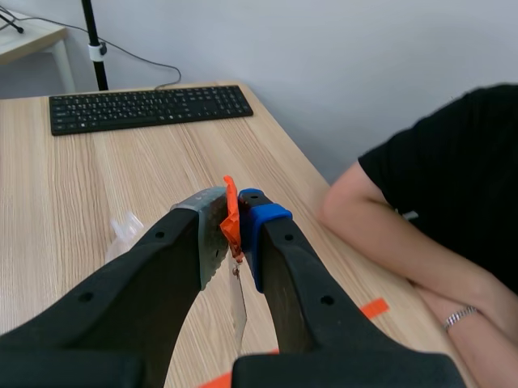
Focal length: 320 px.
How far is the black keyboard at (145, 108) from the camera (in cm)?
66.6
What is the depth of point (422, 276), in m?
0.471
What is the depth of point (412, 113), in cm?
77.4
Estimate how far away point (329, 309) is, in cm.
6.3
